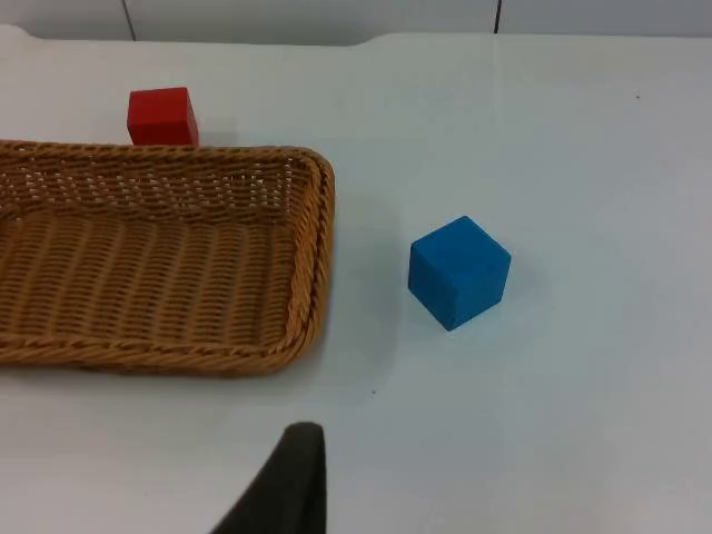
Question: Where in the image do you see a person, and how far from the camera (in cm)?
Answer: I can't answer that: there isn't a person in the photo.

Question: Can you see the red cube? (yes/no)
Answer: yes

